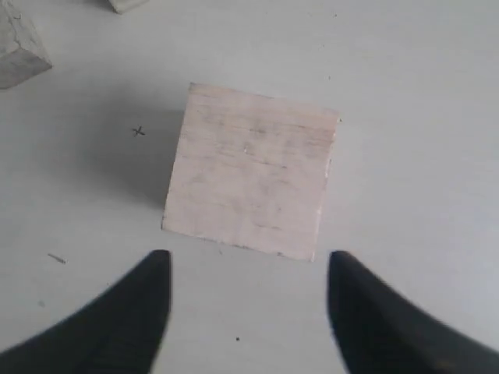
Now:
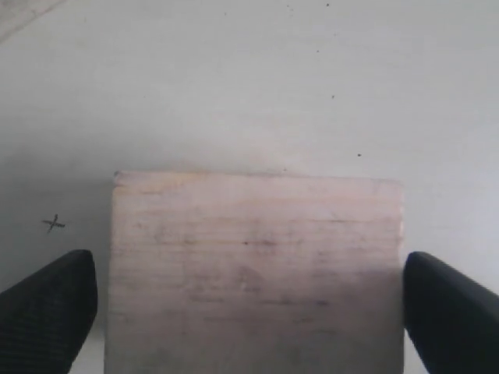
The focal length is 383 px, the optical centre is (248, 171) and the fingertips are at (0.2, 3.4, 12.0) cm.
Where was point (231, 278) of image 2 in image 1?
[240, 146]
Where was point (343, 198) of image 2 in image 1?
[305, 115]
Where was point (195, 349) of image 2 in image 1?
[216, 178]
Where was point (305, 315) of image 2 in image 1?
[274, 171]
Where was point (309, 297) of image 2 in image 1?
[278, 162]
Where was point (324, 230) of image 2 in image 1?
[292, 130]
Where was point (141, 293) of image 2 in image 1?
[194, 145]
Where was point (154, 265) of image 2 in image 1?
[202, 132]
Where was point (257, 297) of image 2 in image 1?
[251, 157]
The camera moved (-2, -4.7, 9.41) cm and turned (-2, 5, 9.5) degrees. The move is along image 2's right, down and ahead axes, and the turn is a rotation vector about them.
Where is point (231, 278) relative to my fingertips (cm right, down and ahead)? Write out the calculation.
In image 1: (240, 146)
Lens distortion: small
Corrected for the turn = (240, 146) rotated by (2, -5, -9.5) degrees = (201, 137)
Shift in y = 137 - 278 = -141 px
Pixels from centre = 137 - 171 = -34 px
Depth = (focal length × move down - pixels from centre × move ahead) / shift = (383 × (-4.7) - (-34) × 9.41) / (-141) = (-1800.1 - (-319.94)) / (-141) = -1480.16 / (-141) = 10.5 cm
Right of the camera = (x - centre x) × depth / focal length = (231 - 248) × 10.5 / 383 = -0.5 cm
Down from the camera = (y - centre y) × depth / focal length = (278 - 171) × 10.5 / 383 = 2.9 cm
Offset = (right, down, depth) - fingertips = (-0.5, 2.9, 10.5) - (0.2, 3.4, 12.0) = (-0.7, -0.5, -1.5) cm
Between the fingers? yes
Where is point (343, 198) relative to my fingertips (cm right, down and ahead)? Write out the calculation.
In image 1: (305, 115)
Lens distortion: small
Corrected for the turn = (305, 115) rotated by (2, -5, -9.5) degrees = (261, 96)
Shift in y = 96 - 198 = -102 px
Pixels from centre = 96 - 171 = -75 px
Depth = (focal length × move down - pixels from centre × move ahead) / shift = (383 × (-4.7) - (-75) × 9.41) / (-102) = (-1800.1 - (-705.75)) / (-102) = -1094.35 / (-102) = 10.7 cm
Right of the camera = (x - centre x) × depth / focal length = (343 - 248) × 10.7 / 383 = 2.7 cm
Down from the camera = (y - centre y) × depth / focal length = (198 - 171) × 10.7 / 383 = 0.8 cm
Offset = (right, down, depth) - fingertips = (2.7, 0.8, 10.7) - (0.2, 3.4, 12.0) = (2.5, -2.6, -1.3) cm
Between the fingers? no
